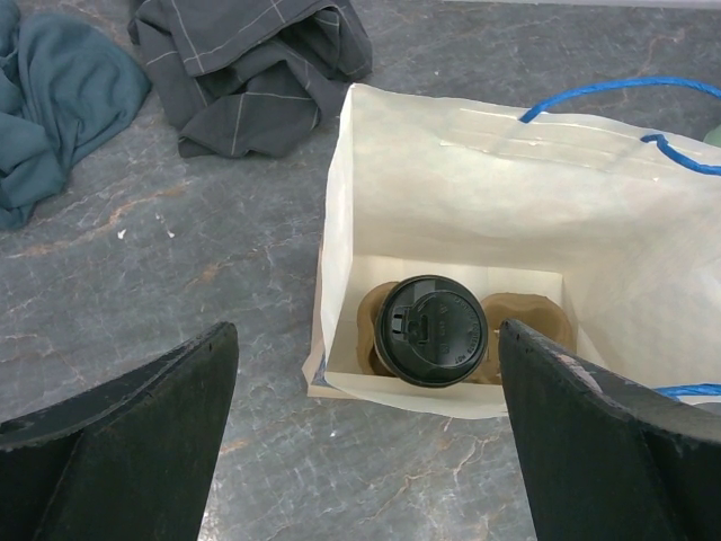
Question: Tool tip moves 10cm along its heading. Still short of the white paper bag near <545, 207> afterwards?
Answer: yes

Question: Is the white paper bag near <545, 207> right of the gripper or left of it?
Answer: The answer is right.

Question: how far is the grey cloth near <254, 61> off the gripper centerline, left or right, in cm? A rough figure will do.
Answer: About 12cm to the left, I think.

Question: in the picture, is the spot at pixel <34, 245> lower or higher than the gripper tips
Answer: In the picture, the spot at pixel <34, 245> appears higher than the gripper tips.

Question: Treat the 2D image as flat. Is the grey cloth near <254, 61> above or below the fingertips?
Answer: The grey cloth near <254, 61> appears above the fingertips in the 2D image.

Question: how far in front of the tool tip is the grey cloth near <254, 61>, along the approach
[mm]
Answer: About 396mm.

